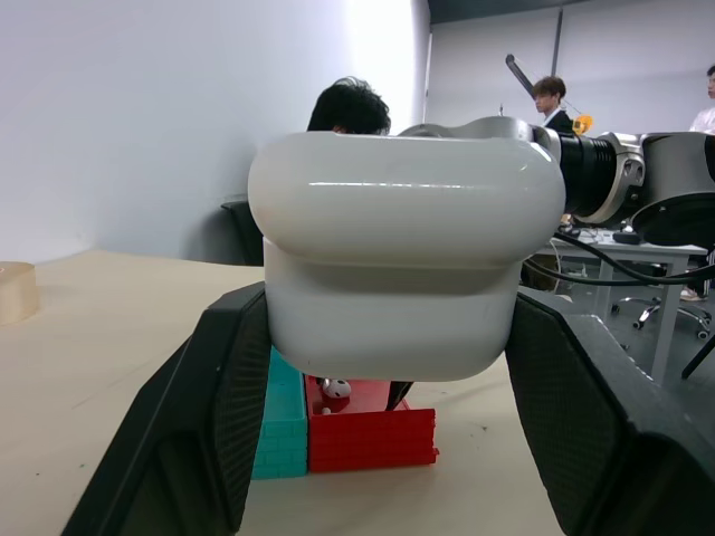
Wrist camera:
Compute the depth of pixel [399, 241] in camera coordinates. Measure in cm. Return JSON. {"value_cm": 7.4}
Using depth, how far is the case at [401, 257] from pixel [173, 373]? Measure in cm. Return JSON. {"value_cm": 4.1}
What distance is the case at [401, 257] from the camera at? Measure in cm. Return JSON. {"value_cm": 7.6}
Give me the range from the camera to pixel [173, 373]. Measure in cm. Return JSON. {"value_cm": 6.5}
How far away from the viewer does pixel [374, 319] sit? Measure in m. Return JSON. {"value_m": 0.085}
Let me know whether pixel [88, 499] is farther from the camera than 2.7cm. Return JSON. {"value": true}
